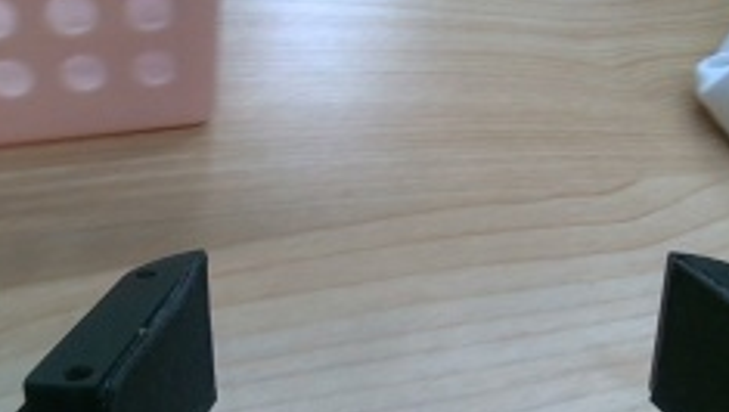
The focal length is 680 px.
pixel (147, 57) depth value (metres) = 0.153
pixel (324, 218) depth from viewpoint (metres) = 0.164
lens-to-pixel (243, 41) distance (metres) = 0.201
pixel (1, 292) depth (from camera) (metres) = 0.140
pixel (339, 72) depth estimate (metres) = 0.199
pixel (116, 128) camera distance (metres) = 0.167
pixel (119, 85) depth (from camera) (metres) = 0.157
